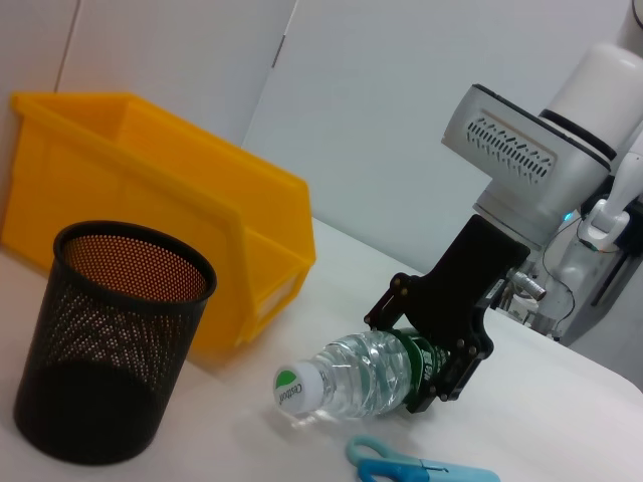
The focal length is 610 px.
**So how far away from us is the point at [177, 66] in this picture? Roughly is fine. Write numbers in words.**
Six hundred five millimetres

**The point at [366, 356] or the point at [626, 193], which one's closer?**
The point at [366, 356]

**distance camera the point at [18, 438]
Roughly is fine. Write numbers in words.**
Three hundred seventeen millimetres

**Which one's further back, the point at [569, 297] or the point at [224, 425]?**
The point at [569, 297]

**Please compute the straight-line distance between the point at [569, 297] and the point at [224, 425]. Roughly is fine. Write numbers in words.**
One thousand five hundred eighty-seven millimetres

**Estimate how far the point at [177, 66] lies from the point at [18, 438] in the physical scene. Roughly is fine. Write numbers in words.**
Three hundred ninety-eight millimetres

